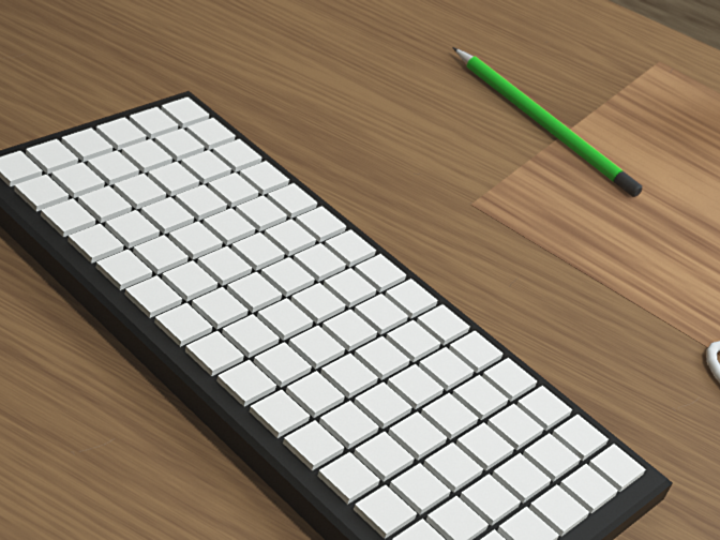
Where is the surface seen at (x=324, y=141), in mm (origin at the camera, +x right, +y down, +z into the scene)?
(-18, -64, 701)

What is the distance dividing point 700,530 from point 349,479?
5.83 inches

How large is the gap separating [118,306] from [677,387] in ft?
0.812

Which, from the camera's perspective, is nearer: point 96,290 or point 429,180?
point 96,290

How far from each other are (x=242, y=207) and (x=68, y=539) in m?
0.188

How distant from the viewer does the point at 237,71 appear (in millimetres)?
732

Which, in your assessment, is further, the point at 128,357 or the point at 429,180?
the point at 429,180

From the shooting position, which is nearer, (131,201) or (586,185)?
(131,201)

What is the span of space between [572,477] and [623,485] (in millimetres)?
20

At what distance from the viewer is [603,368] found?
0.616m

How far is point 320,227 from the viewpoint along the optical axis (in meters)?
0.618

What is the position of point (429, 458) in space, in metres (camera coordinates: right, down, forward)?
(0.026, 0.071, 0.525)

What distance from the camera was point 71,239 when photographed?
575mm

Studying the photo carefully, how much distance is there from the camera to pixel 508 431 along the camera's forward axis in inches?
21.51

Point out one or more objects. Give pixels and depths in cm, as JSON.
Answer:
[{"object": "pen", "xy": [552, 124], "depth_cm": 75.2}, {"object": "keyboard", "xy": [305, 338], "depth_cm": 56.1}]

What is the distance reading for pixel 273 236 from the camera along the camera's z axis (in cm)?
60.6

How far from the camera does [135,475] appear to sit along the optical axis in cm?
50.9

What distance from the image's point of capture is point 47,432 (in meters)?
0.515
